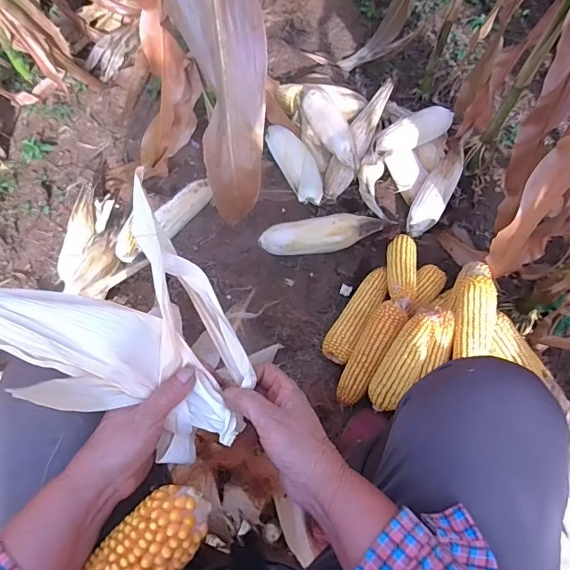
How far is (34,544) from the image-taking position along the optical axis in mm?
299

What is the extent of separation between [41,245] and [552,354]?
1.248 m

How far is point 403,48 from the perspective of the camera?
125.0 cm

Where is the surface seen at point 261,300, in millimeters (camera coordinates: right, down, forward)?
(-50, 34, 907)

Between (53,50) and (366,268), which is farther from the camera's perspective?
(53,50)

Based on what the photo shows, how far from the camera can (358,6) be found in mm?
1399

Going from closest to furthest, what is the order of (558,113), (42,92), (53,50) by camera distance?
(558,113), (53,50), (42,92)

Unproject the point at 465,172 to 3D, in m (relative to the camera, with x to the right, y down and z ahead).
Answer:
(0.431, -0.270, 0.998)

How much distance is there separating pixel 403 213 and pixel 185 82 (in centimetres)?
57.3

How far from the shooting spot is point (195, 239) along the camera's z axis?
99.0 centimetres

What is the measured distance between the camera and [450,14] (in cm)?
101.2

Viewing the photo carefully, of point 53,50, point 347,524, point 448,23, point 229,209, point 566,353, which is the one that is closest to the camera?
point 347,524

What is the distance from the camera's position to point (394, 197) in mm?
1024

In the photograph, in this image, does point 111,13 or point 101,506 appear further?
point 111,13

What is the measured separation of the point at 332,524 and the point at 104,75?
4.831 ft

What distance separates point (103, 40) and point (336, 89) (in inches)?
31.63

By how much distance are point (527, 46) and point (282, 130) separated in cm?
51.7

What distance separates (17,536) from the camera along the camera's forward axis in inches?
11.77

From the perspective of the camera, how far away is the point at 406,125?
3.152 ft

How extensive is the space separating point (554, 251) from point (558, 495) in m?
0.743

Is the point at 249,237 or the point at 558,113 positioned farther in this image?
the point at 249,237

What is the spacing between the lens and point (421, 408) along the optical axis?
427mm

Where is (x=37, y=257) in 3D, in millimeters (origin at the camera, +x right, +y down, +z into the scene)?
(-650, -72, 1093)
